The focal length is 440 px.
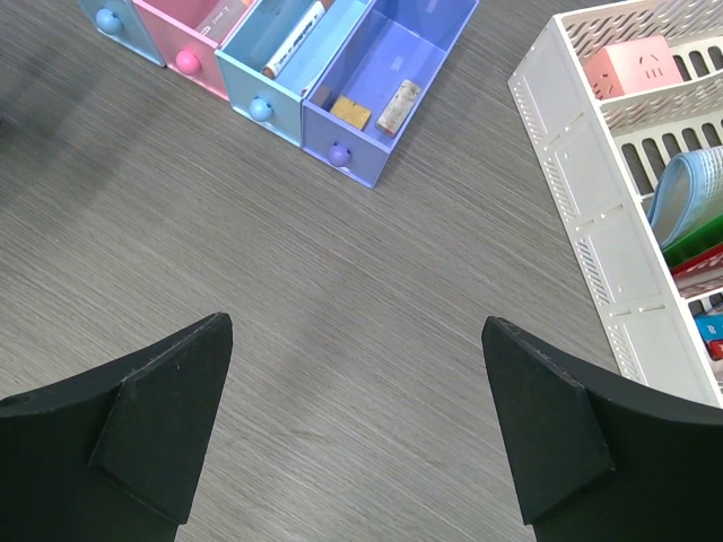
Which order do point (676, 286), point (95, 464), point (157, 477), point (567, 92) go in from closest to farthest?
1. point (95, 464)
2. point (157, 477)
3. point (676, 286)
4. point (567, 92)

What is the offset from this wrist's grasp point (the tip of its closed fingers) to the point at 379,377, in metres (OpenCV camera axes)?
(0.016, 0.071, 0.217)

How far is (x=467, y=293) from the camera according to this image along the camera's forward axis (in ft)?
1.277

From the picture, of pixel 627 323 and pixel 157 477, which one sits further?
pixel 627 323

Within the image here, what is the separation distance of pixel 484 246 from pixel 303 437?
8.88 inches

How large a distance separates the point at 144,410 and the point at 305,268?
29.0 cm

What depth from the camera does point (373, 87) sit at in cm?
41.4

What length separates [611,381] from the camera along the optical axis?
3.49 inches

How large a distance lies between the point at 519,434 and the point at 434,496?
0.275m

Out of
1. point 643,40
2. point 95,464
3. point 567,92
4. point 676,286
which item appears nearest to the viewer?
point 95,464

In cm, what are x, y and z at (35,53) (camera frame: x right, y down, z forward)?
(-29.2, -19.3, 39.0)

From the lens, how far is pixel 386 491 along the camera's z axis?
0.349 meters

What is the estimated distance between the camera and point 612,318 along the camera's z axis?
0.379 meters

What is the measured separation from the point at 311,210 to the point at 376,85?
0.452 ft

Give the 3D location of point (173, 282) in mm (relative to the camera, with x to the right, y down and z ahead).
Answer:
(-157, 10, 363)

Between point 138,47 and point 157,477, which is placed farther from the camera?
point 138,47

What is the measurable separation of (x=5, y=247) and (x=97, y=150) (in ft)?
0.352

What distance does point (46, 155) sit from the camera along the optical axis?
37.3 centimetres

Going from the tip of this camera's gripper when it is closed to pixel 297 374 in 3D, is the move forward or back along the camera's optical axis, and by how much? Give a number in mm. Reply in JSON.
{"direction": "forward", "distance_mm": 210}

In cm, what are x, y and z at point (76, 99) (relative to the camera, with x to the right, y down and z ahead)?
(-25.3, -15.0, 38.6)

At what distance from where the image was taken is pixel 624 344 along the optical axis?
1.225 ft

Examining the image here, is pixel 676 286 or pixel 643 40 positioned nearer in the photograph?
pixel 676 286

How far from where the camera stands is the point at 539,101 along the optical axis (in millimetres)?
397

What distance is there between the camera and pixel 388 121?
397 mm

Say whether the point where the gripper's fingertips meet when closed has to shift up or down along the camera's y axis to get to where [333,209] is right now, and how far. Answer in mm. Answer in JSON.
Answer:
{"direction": "up", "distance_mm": 72}

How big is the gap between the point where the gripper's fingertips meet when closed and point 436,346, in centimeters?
24.1

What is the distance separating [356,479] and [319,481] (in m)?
0.029
